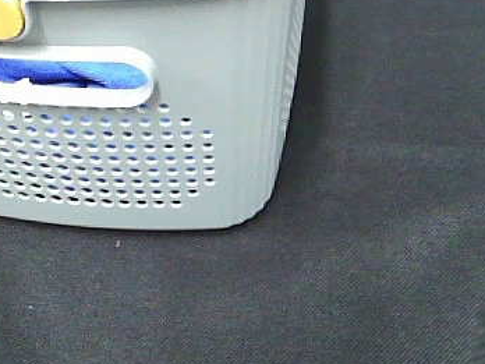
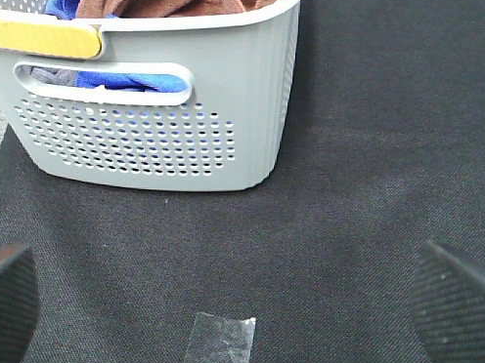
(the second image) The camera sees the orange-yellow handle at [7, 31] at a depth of 28.6cm.
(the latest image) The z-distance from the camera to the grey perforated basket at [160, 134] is 35.9cm.
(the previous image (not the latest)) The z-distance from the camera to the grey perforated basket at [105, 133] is 35.0cm.
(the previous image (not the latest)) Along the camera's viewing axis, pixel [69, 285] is 40.5cm out.
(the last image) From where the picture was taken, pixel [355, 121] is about 47.9cm away.
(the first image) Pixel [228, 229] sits 43.1cm from the camera.
